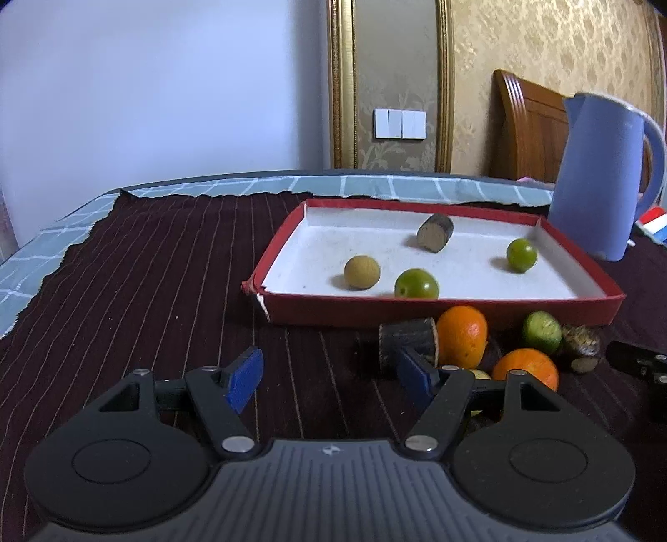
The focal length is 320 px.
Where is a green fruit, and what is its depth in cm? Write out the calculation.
Pixel: (413, 283)
Edge pixels: (395, 282), (437, 284)
Apparent span = √((437 - 395)² + (284 - 282)²) = 42 px
Actual span ≈ 3.2 cm
Depth = focal length · actual span / apparent span = 320 · 3.2 / 42 = 24.4 cm
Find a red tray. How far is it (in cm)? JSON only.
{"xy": [297, 283], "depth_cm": 27.4}
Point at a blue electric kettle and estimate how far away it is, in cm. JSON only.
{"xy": [596, 207], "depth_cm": 30.4}
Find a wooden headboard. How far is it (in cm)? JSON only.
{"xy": [533, 136], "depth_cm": 89.7}
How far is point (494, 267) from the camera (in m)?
0.293
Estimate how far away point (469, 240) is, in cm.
34.5
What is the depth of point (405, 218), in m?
0.364
